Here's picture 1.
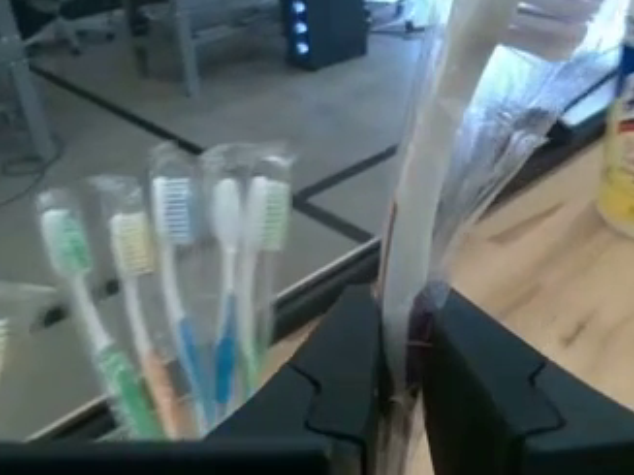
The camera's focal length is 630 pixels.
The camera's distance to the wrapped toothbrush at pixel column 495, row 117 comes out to 82 millimetres.
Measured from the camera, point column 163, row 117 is 3453 millimetres away.
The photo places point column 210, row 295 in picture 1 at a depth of 303 millimetres.
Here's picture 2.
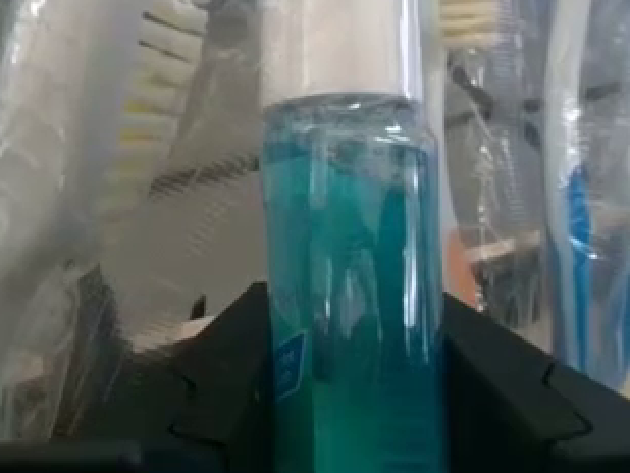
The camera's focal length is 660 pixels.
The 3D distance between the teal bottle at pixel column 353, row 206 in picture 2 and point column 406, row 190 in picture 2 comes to 7 millimetres.
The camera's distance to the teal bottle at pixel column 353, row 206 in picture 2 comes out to 83 millimetres.
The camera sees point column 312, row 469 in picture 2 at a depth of 79 millimetres.
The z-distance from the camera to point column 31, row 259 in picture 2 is 94 millimetres.
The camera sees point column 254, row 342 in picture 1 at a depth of 300 millimetres.
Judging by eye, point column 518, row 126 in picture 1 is 83 millimetres from the camera.
